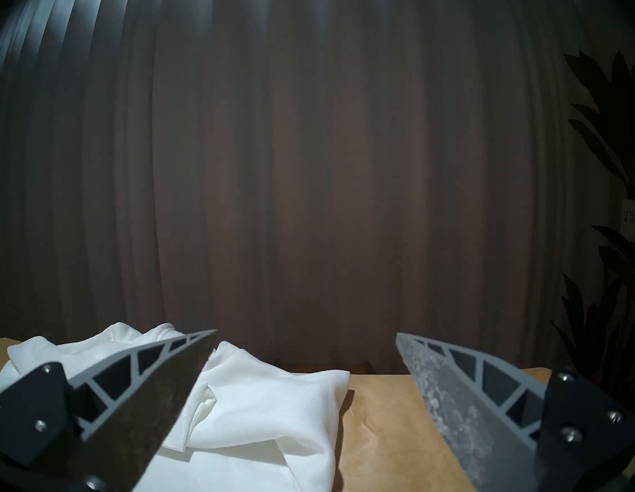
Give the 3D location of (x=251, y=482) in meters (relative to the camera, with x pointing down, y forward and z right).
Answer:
(0.227, 0.226, -0.062)

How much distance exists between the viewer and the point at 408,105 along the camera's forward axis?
887mm

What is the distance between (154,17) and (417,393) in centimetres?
151.9

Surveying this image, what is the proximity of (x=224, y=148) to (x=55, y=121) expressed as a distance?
86.9 cm

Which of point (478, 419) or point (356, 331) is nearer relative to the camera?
point (478, 419)

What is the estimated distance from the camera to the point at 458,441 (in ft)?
0.227

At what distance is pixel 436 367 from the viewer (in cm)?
8.4

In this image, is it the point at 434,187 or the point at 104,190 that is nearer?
the point at 434,187

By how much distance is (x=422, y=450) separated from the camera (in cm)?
27.1

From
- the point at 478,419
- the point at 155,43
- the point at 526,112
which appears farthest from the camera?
the point at 155,43

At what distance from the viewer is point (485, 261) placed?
91.9cm

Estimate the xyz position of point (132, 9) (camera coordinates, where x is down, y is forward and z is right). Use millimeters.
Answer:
(-1003, 897, -761)

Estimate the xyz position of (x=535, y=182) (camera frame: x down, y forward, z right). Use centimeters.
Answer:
(-22.4, 87.3, 75.5)

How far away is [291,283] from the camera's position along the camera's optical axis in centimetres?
101.3

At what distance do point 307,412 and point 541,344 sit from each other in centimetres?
112.3

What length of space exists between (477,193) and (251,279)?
84.7 cm

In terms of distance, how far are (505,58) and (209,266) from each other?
1.310 metres

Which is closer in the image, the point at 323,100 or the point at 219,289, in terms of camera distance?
the point at 323,100

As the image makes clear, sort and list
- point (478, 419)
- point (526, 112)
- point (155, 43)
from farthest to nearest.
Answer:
point (155, 43) → point (526, 112) → point (478, 419)

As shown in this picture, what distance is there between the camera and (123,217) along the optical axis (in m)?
0.988

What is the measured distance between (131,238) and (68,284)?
0.444m

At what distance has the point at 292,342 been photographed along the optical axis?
1043mm

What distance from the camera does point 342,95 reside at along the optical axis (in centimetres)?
92.0
